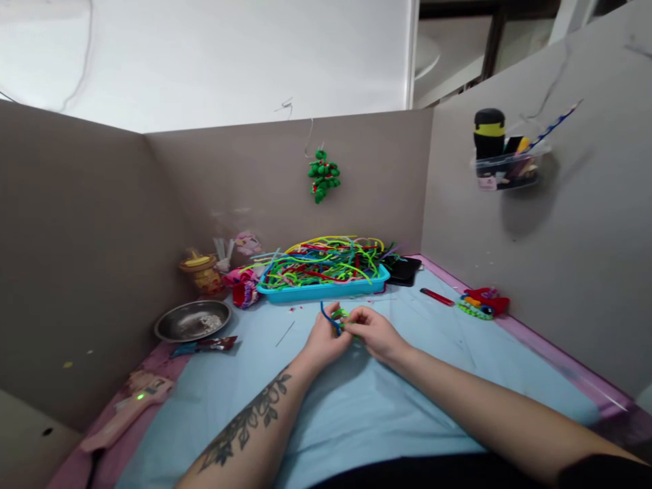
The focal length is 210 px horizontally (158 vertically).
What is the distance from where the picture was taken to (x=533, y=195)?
36.5cm

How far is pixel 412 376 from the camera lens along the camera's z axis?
311 mm

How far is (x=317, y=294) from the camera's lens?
0.58 m

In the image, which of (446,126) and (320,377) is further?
(446,126)

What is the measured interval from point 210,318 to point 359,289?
15.71 inches

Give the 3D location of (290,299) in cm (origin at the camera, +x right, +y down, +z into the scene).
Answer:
(-9.8, 20.3, 59.0)

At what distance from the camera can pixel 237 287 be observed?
610 mm

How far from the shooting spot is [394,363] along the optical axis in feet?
1.09

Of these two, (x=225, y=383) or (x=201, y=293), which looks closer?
(x=225, y=383)

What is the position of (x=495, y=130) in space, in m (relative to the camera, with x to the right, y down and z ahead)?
(0.238, -0.214, 0.299)

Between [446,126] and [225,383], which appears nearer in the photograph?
[225,383]

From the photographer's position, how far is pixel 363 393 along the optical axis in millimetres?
329

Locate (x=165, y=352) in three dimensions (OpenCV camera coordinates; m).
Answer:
(-0.335, 0.301, 0.449)

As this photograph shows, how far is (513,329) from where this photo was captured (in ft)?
1.43

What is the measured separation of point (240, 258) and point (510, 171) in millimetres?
742

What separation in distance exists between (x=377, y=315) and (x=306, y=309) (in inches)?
9.16

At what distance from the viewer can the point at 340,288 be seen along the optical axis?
566 mm

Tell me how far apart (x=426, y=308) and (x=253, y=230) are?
1.893 feet

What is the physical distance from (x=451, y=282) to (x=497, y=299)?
0.516 ft

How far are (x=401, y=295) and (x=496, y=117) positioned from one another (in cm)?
49.9

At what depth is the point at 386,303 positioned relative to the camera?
1.787ft
